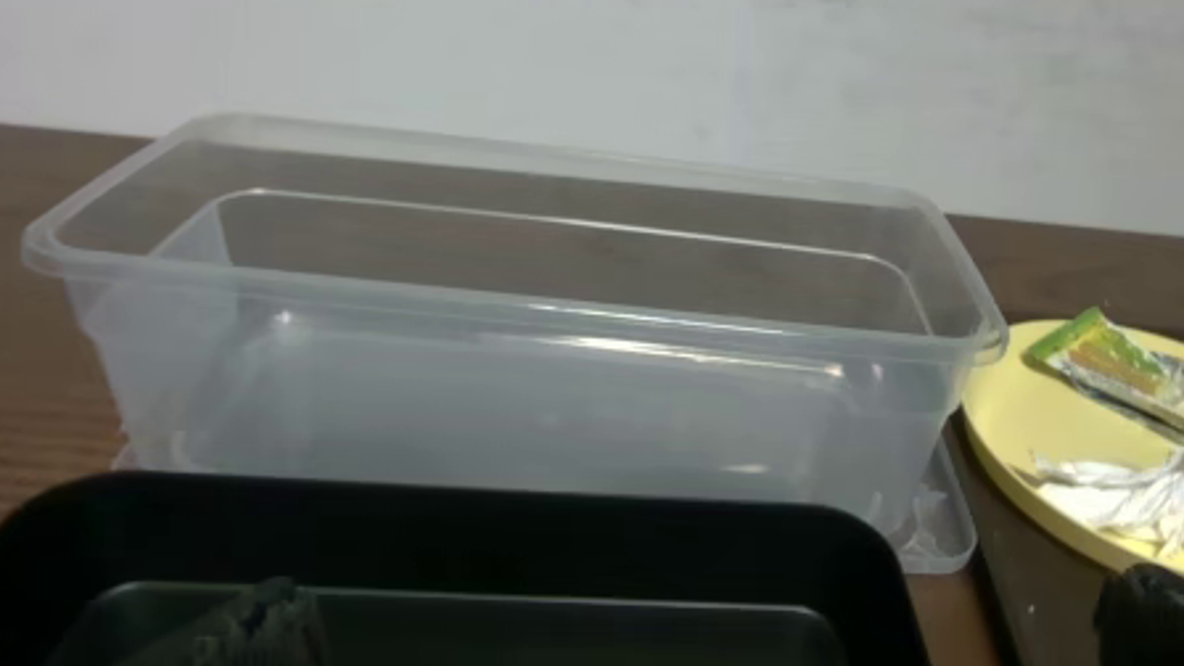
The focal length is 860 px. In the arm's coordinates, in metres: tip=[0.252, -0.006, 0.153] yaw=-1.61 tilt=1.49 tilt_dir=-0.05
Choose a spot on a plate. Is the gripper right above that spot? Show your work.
Plate: pixel (1055, 461)
Where the gripper would land: below the image
Offset right in the image ≈ 0.186 m
Offset up in the image ≈ 0.239 m
Image right, in the arm's axes = (cos(yaw), sin(yaw)) = (cos(-1.61), sin(-1.61)) = (-0.039, -0.999)
Image up, in the arm's axes = (-sin(yaw), cos(yaw)) = (0.999, -0.039)
Move = offset right × image right + offset up × image up = 0.186 × (-0.039, -0.999) + 0.239 × (0.999, -0.039) = (0.232, -0.195) m
Target = tip + move = (0.252, -0.006) + (0.232, -0.195) = (0.484, -0.201) m
Length of the move = √(0.232² + (-0.195)²) = 0.303 m
Lined up (within 0.02 m)? 0.303 ≥ 0.02, so no
